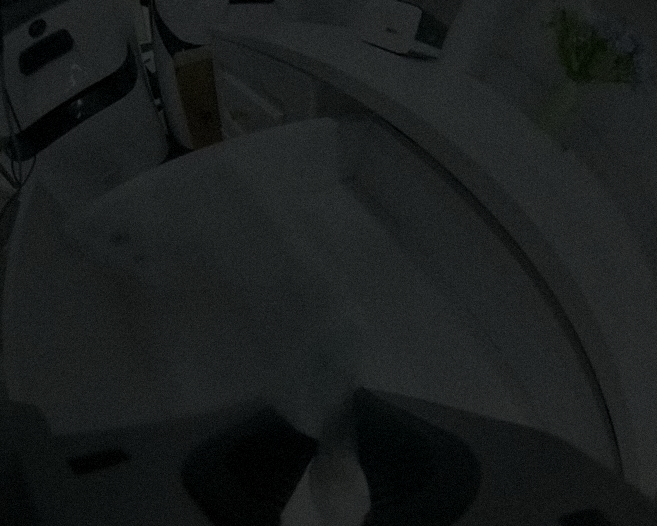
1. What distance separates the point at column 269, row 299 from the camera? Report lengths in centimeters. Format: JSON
{"result_cm": 18.0}
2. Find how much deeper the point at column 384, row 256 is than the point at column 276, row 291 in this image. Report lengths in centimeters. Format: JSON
{"result_cm": 3.5}
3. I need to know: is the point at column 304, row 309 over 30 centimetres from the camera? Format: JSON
{"result": false}
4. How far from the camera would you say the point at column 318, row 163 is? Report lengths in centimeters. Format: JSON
{"result_cm": 21.9}
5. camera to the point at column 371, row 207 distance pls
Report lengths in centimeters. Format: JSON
{"result_cm": 25.1}
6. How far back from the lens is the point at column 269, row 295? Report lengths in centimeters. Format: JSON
{"result_cm": 18.1}
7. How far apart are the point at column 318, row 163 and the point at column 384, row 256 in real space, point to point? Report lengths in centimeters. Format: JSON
{"result_cm": 12.0}
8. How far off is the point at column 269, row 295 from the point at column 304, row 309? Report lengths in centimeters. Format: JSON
{"result_cm": 3.2}
